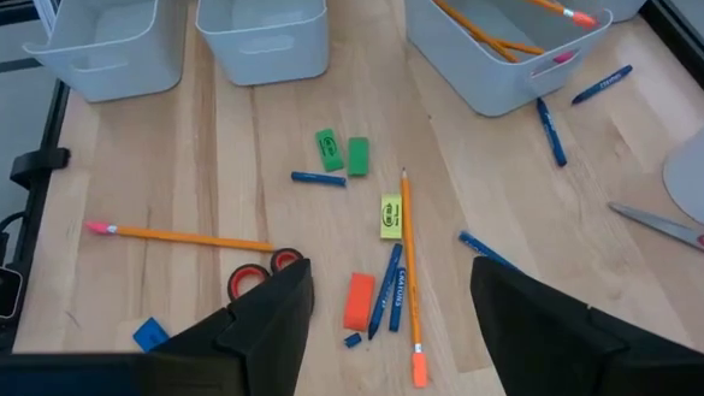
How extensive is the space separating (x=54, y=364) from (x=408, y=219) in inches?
13.47

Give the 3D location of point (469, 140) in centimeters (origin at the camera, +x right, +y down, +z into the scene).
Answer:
(12.5, -6.1, 41.2)

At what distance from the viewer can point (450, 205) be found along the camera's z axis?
0.377 metres

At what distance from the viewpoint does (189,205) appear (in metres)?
0.395

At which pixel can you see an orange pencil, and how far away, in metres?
(410, 277), 0.340 metres

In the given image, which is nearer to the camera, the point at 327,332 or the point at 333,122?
the point at 327,332

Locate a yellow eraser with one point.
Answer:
[390, 217]

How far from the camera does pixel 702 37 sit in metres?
0.436

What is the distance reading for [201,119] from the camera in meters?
0.449

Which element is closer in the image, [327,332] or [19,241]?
[327,332]

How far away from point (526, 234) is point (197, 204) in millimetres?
321

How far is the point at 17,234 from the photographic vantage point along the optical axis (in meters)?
0.391

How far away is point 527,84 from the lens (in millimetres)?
385

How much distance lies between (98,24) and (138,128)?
0.674ft

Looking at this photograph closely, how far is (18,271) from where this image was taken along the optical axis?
0.367m

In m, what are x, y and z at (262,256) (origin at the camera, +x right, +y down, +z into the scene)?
(-0.083, 0.055, 0.362)

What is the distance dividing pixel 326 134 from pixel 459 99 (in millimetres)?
155

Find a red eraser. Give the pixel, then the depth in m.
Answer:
(360, 300), 0.332 m

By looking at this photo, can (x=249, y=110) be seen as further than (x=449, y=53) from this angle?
Yes

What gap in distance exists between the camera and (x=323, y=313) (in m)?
0.334
